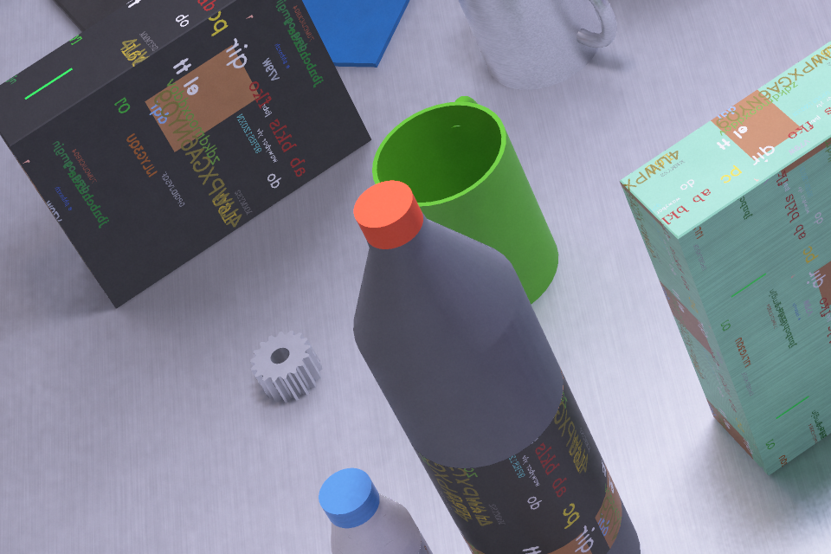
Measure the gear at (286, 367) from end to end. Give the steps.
Real span: about 4.3 cm
Opposite edges: (268, 336), (302, 393)
Span in pixels = sqrt((302 - 268)^2 + (393 - 336)^2) = 66 px
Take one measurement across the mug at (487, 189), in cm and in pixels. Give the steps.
Real span: about 12.4 cm
Opposite edges: (401, 122), (554, 241)
Span in pixels = sqrt((554 - 401)^2 + (241 - 122)^2) = 194 px
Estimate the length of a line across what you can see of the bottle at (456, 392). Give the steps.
Real span: about 8.6 cm
Opposite edges: (398, 420), (550, 349)
Span in pixels = sqrt((550 - 398)^2 + (420 - 349)^2) = 168 px
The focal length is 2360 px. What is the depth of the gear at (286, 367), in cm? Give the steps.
Distance = focal length * real span / span in pixels = 2360 * 4.3 / 66 = 153.8 cm
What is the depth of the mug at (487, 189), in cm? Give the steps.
Distance = focal length * real span / span in pixels = 2360 * 12.4 / 194 = 150.8 cm
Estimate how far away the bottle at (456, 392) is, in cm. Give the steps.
Distance = focal length * real span / span in pixels = 2360 * 8.6 / 168 = 120.8 cm
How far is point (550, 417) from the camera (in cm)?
121.1
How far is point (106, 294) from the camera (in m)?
1.60
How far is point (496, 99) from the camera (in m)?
1.62
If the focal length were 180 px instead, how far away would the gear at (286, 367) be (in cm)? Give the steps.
Distance = focal length * real span / span in pixels = 180 * 4.3 / 66 = 11.7 cm
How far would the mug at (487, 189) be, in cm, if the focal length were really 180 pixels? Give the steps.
Distance = focal length * real span / span in pixels = 180 * 12.4 / 194 = 11.5 cm
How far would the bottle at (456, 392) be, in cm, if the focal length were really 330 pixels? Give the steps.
Distance = focal length * real span / span in pixels = 330 * 8.6 / 168 = 16.9 cm
